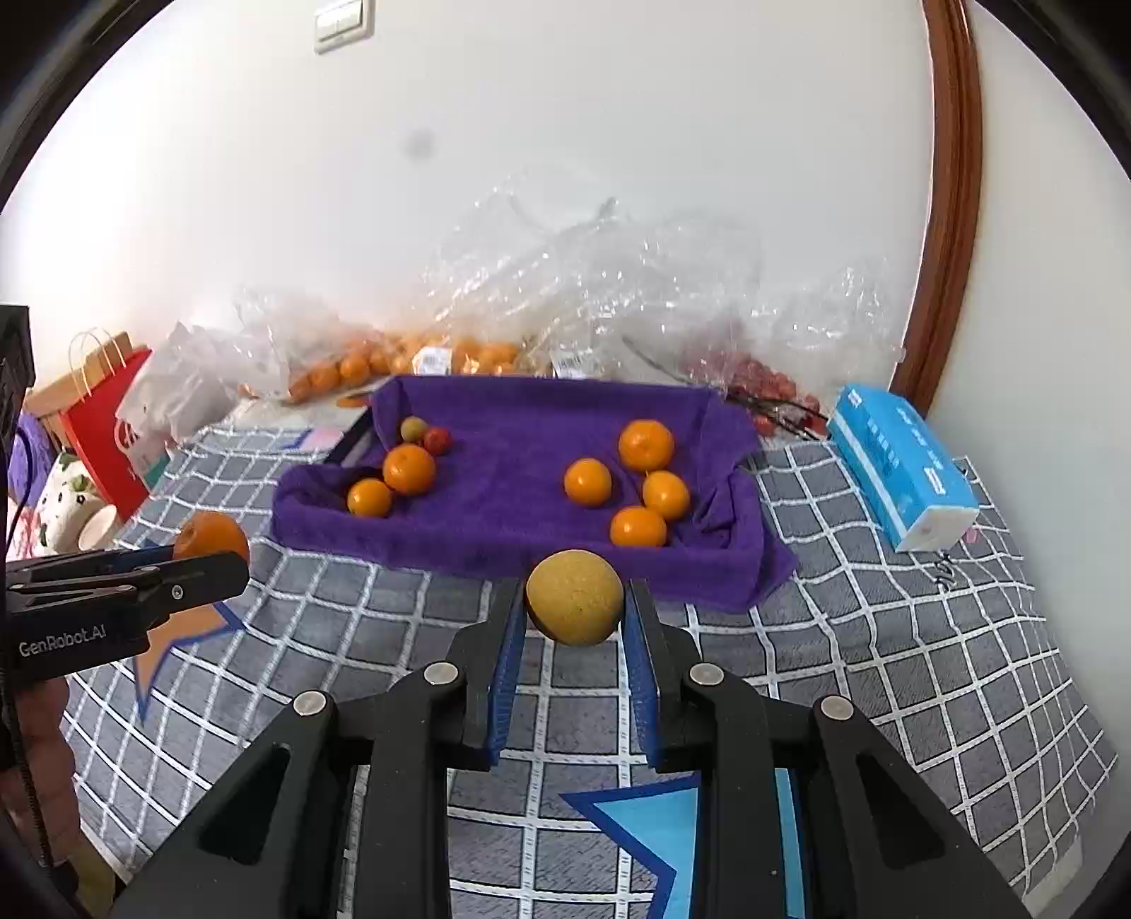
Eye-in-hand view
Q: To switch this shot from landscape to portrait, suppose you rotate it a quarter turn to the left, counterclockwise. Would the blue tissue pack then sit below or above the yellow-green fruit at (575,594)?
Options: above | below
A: above
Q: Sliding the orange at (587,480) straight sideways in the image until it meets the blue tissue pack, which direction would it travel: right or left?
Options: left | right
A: right
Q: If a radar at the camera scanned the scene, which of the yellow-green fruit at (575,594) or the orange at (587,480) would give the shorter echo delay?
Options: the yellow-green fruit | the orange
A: the yellow-green fruit
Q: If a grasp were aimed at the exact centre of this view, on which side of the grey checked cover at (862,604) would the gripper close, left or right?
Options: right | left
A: left
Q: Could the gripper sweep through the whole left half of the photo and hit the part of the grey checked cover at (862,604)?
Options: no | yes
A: no
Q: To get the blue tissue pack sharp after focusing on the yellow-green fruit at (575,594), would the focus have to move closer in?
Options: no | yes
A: no
